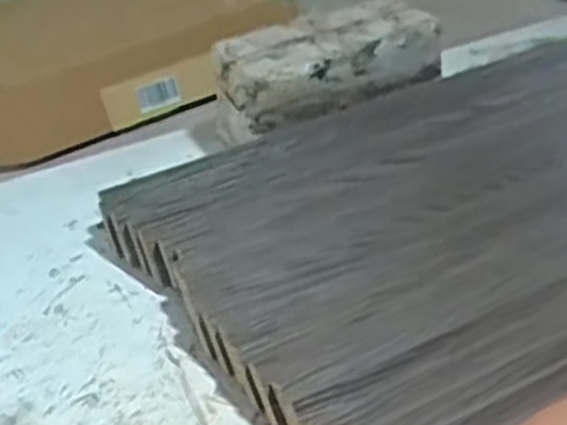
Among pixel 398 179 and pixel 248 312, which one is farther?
pixel 398 179

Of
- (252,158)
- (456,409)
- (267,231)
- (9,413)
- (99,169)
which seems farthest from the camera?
(99,169)

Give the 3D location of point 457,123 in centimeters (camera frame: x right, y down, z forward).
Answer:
(16.8, -8.5, 80.0)

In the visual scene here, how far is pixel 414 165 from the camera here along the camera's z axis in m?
0.752

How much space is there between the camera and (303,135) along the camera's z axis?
0.813 metres

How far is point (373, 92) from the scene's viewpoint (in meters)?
0.847

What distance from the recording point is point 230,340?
0.588 metres

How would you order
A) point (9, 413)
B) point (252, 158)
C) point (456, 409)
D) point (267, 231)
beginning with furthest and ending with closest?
point (252, 158) → point (267, 231) → point (9, 413) → point (456, 409)

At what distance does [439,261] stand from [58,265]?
1.113 ft

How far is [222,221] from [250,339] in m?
0.148

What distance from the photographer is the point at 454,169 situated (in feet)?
2.431

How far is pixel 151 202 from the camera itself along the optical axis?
29.10 inches

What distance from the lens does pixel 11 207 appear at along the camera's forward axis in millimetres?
830

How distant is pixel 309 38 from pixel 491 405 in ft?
1.523

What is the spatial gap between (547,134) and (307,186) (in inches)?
9.38

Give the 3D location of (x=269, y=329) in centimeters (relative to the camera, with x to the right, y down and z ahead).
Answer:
(-1.0, 8.3, 59.3)

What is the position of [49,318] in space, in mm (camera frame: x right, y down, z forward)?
(-193, 87, 691)

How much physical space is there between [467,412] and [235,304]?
0.191m

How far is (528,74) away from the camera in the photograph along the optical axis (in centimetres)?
82.8

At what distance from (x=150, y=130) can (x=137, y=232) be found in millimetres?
263

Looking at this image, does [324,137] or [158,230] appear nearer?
[158,230]

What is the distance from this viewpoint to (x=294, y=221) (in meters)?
0.704

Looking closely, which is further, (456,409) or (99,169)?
(99,169)
